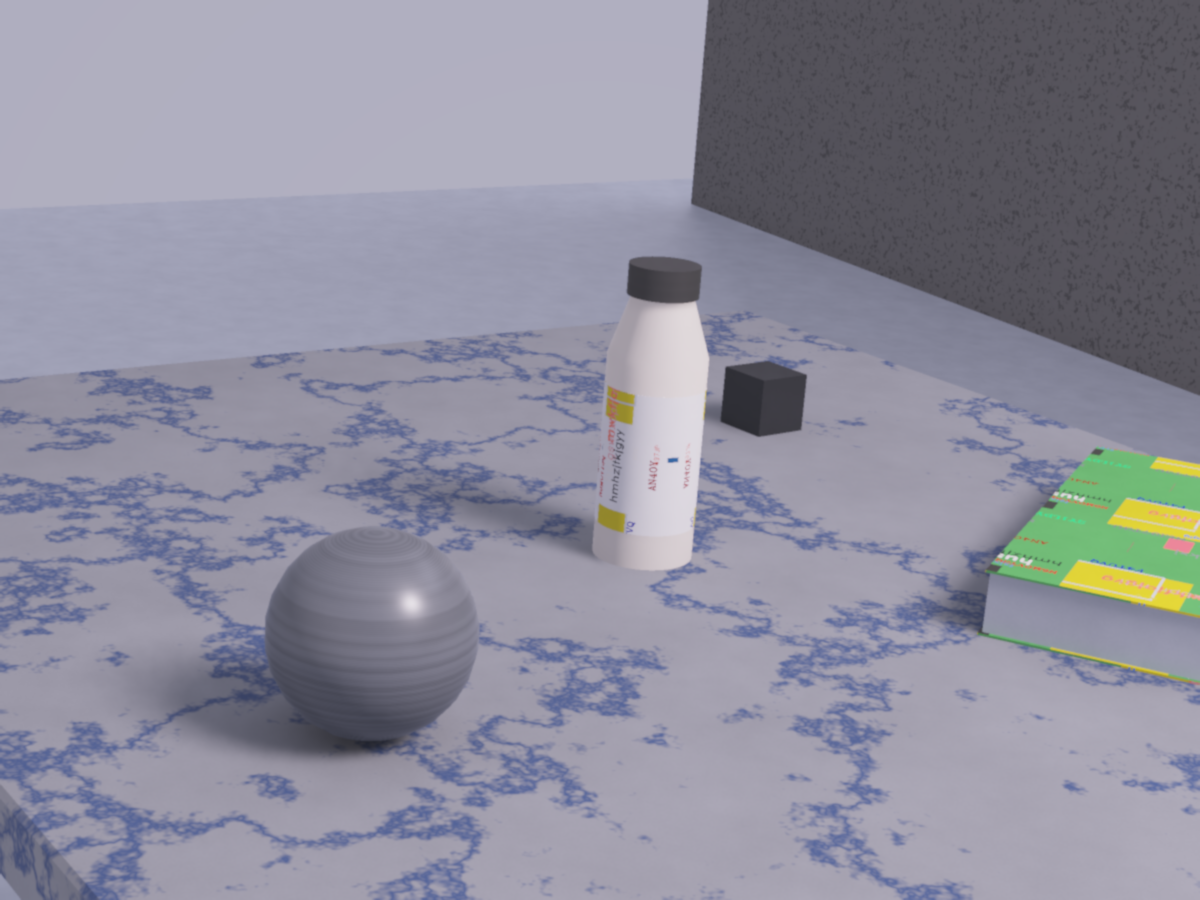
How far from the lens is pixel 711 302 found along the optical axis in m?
4.572

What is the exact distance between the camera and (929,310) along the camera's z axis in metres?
4.656

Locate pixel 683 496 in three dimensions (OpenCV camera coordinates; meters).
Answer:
(0.035, 0.019, 0.841)

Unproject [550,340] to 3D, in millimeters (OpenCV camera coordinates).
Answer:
(-30, -65, 1214)

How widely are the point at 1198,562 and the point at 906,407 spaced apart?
32.1 cm

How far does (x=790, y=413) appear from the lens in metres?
1.056

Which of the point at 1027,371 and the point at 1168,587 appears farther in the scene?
the point at 1027,371

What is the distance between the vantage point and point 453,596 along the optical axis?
64.9 centimetres

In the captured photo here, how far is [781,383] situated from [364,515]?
26.2 cm

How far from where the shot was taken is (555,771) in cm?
65.8

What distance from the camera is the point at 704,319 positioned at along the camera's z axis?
129.6cm

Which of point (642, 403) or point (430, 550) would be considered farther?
point (642, 403)

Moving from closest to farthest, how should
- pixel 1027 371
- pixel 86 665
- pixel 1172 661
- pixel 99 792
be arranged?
pixel 99 792
pixel 86 665
pixel 1172 661
pixel 1027 371

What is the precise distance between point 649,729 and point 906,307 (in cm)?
405.7

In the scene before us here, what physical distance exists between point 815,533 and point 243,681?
0.299 metres

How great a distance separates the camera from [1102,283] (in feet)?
14.096

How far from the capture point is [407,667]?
63.5 centimetres
